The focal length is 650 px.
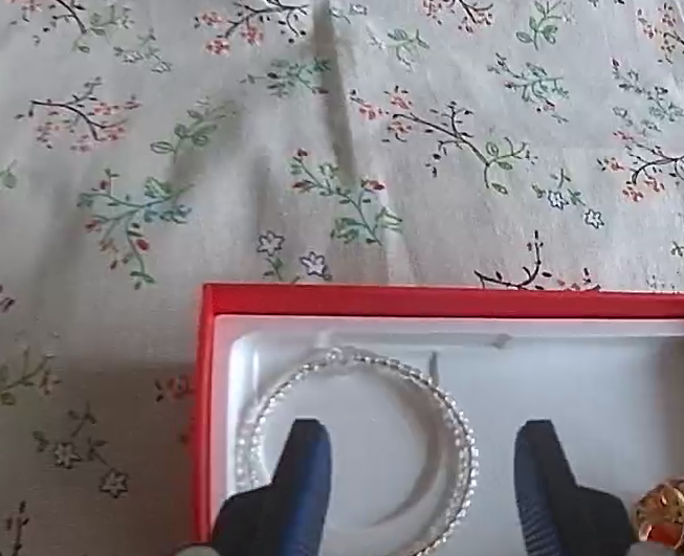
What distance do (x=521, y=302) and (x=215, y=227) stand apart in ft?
0.372

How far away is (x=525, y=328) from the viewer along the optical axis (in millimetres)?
186

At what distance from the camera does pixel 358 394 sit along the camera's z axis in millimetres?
180

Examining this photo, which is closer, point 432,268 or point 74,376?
point 74,376

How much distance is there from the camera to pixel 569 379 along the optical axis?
18.6cm

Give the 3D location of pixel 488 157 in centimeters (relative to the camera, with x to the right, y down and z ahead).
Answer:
(6.2, -5.2, 27.0)

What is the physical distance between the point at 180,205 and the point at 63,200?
0.049 meters

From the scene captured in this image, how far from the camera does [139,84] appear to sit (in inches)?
11.22

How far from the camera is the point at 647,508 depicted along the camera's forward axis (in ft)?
0.535

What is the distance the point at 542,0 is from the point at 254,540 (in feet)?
1.155

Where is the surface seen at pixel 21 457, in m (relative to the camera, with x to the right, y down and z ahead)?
(-0.104, 0.056, 0.184)

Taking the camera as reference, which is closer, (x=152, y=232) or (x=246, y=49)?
(x=152, y=232)

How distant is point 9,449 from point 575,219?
235 mm

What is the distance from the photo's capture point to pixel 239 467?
0.161 m

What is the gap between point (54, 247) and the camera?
22.2 centimetres

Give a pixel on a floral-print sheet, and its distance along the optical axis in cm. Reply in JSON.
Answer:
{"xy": [132, 91], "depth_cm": 28.1}

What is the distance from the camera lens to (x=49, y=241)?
0.732 ft

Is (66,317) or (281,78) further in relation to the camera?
(281,78)
